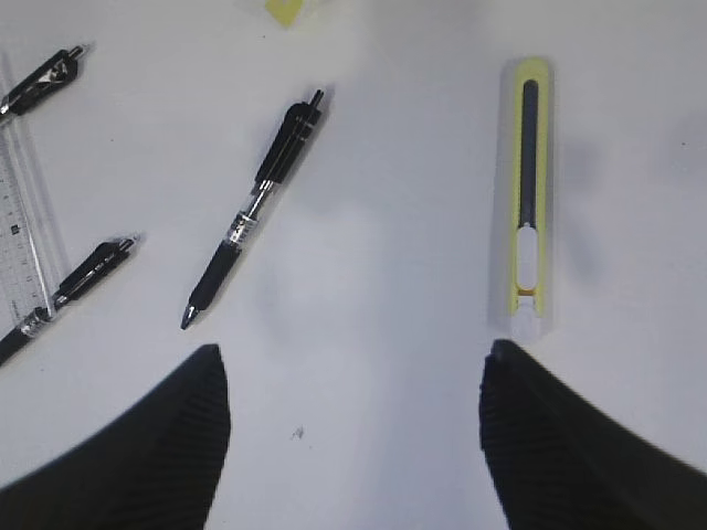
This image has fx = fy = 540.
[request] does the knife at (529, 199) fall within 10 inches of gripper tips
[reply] yes
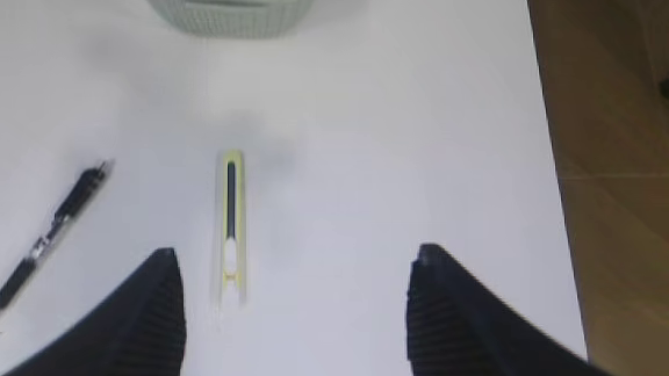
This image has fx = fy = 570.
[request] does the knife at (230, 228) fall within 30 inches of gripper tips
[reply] yes
